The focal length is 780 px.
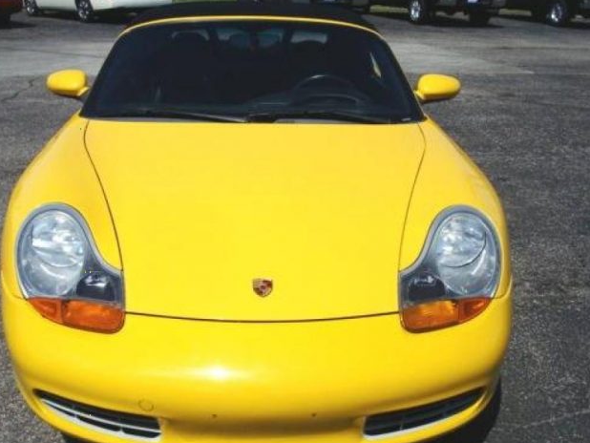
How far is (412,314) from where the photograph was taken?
2.49 metres

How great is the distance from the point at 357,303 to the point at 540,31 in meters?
18.2

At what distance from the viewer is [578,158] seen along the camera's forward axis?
7194 millimetres

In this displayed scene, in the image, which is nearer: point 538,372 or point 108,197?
point 108,197

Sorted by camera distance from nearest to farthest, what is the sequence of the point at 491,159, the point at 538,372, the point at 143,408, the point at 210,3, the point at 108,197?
the point at 143,408
the point at 108,197
the point at 538,372
the point at 210,3
the point at 491,159

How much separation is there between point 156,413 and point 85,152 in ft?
4.29

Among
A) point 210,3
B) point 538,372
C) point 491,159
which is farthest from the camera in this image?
point 491,159

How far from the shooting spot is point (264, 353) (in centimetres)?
231

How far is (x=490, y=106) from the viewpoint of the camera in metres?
9.48

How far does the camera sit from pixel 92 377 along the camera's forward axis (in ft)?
7.61

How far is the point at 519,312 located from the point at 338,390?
2019 millimetres

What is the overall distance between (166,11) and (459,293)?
250 centimetres

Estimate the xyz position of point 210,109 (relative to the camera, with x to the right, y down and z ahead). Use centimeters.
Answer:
(-39, -52, 355)

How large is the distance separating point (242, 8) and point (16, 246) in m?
2.19

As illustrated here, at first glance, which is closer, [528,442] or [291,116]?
[528,442]

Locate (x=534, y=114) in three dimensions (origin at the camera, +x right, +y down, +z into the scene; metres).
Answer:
(2.77, -1.24, 9.08)

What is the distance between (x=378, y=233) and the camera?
106 inches

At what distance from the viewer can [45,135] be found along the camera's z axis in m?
7.67

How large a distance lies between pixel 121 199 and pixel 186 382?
0.83 m

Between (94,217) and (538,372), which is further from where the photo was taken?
(538,372)

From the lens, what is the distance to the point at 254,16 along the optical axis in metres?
4.13

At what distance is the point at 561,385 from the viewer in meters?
3.35

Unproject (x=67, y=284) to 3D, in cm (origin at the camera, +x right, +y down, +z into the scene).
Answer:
(-75, 21, 254)
